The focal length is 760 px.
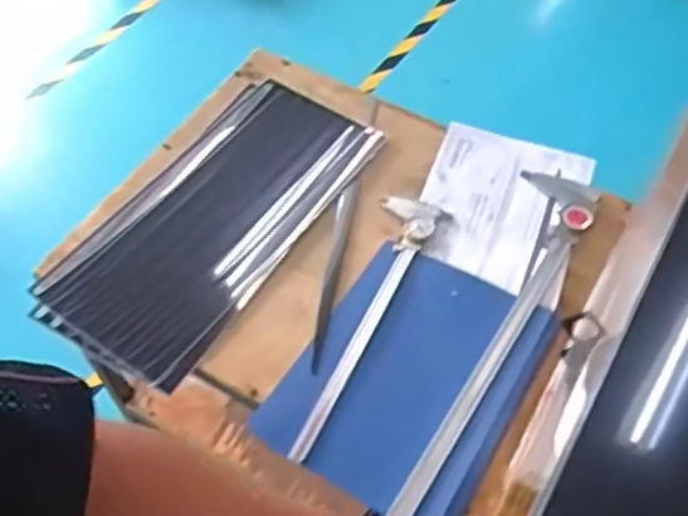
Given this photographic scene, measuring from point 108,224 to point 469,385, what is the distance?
1.654 ft

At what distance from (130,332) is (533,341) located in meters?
0.477

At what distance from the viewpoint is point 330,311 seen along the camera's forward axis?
3.046 ft

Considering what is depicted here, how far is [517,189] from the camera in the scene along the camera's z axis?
1021mm

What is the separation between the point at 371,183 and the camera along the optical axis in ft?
3.453

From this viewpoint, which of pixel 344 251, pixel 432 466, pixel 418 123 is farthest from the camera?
pixel 418 123

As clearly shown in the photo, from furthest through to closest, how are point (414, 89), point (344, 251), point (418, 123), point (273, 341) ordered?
point (414, 89)
point (418, 123)
point (344, 251)
point (273, 341)

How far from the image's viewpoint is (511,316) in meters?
0.901

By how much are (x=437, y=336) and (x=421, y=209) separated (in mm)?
186

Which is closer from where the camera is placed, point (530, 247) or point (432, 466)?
point (432, 466)

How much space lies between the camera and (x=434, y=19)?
6.764 feet

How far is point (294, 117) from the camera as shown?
110.2 cm

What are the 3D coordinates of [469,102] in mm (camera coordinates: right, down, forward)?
(348, -430, 2105)

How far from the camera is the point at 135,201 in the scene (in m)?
1.020

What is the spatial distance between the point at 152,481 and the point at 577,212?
0.713m

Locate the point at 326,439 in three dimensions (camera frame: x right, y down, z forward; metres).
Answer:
(-0.019, 0.197, 0.830)

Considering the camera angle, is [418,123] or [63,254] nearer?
[63,254]

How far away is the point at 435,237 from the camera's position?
98.0 centimetres

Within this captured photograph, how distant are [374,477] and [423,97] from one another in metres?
1.390

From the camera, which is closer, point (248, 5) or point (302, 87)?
point (302, 87)

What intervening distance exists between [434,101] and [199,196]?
1.161 m

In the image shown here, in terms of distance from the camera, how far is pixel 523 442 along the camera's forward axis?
2.706ft

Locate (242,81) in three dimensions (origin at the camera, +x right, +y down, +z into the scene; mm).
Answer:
(-152, -265, 1154)
